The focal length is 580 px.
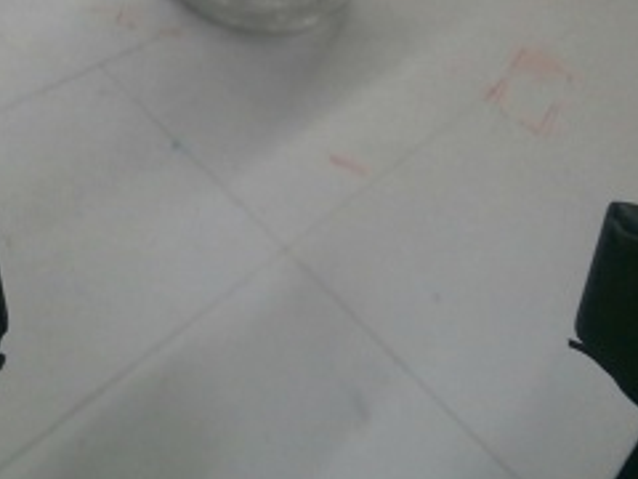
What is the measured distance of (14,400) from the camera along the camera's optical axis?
129mm

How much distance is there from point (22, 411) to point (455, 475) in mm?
109

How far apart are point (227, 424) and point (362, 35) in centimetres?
16.4

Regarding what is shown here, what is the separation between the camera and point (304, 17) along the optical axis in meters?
0.233

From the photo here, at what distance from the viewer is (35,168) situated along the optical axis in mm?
165

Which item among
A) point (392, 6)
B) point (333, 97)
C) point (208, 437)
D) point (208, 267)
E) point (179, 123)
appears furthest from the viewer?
point (392, 6)

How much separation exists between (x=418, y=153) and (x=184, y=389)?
0.118m

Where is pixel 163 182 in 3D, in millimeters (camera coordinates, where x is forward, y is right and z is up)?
(174, -48, 17)

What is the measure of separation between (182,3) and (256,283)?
0.121 m

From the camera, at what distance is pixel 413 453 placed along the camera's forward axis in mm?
149

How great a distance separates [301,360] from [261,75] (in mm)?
108

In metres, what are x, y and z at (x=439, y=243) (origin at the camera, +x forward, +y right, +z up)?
(0.190, 0.038, -0.002)

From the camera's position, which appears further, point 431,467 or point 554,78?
point 554,78

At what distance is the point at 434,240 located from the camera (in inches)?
7.46

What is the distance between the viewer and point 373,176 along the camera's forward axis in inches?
7.76

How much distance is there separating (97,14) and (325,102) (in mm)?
89

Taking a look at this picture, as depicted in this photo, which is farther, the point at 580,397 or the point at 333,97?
the point at 333,97

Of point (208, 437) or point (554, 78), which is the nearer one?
point (208, 437)

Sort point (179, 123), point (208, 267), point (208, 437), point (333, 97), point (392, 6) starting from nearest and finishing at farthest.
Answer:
point (208, 437) → point (208, 267) → point (179, 123) → point (333, 97) → point (392, 6)

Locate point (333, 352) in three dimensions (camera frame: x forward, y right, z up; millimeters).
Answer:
(158, 4, -31)

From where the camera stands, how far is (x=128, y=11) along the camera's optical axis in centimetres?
21.0

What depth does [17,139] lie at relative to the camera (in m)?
0.168

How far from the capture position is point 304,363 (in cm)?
15.4
